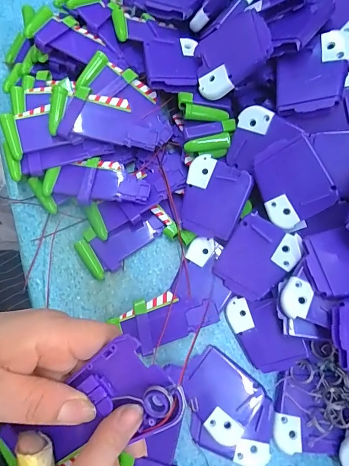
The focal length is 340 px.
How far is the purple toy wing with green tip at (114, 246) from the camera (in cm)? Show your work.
Edges: (85, 266), (150, 212)
Real size ≈ 7.4 cm
Size in the image = √((150 − 85)² + (266 − 212)²) = 85 px
Depth = focal length × real size / size in the image = 340 × 7.4 / 85 = 29.6 cm
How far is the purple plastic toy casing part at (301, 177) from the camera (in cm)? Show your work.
Edges: (269, 146), (309, 218)
Real size ≈ 6.2 cm
Size in the image = √((309 − 269)² + (218 − 146)²) = 82 px
Depth = focal length × real size / size in the image = 340 × 6.2 / 82 = 25.7 cm
